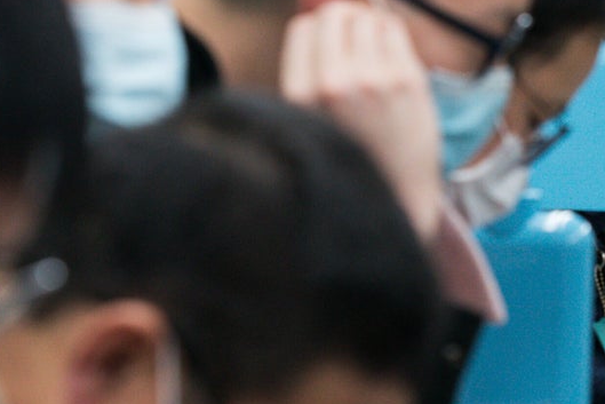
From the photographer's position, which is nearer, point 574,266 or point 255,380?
point 255,380

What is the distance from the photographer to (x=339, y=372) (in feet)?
7.20

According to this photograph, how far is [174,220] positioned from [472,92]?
39.2 inches

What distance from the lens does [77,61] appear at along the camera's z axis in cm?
205

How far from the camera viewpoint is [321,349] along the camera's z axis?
218 centimetres

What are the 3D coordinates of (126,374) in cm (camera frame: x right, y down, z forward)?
(-10, 10, 216)

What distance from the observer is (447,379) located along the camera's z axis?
3.16 m

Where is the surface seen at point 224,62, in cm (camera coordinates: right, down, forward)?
(-7, -12, 322)

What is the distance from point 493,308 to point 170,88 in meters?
0.45

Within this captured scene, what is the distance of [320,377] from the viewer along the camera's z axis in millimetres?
2190

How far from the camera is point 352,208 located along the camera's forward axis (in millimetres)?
2232

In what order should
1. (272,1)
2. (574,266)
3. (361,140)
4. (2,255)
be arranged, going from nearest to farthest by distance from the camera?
(2,255)
(361,140)
(272,1)
(574,266)

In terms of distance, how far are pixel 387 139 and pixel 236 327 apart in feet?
2.17

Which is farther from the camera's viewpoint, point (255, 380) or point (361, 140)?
point (361, 140)

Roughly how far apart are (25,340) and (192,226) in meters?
0.12

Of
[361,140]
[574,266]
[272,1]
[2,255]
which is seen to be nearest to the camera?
[2,255]

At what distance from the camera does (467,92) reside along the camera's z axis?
10.4 feet

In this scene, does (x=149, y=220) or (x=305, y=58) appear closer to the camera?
(x=149, y=220)

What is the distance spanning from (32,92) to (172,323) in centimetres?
28

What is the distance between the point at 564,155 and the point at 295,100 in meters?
1.42

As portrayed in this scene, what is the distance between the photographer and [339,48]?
9.48 feet

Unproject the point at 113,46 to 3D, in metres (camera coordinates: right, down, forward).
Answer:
(-0.14, -0.11, 2.84)

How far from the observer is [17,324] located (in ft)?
7.28
